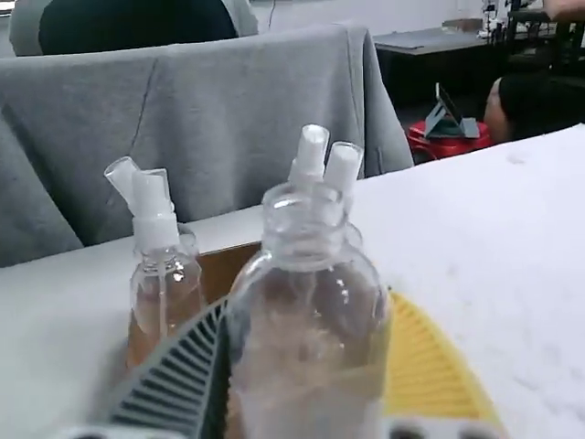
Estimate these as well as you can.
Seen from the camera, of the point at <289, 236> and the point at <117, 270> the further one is the point at <117, 270>.
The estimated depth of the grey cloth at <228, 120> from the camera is 0.458 metres.
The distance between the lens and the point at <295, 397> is 0.098 metres.
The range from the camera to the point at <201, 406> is 0.083 metres.
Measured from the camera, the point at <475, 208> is 0.466 metres away.
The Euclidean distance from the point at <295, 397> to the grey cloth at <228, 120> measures 0.398 metres.
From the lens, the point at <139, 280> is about 0.248 metres away.
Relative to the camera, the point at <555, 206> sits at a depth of 0.458 metres.
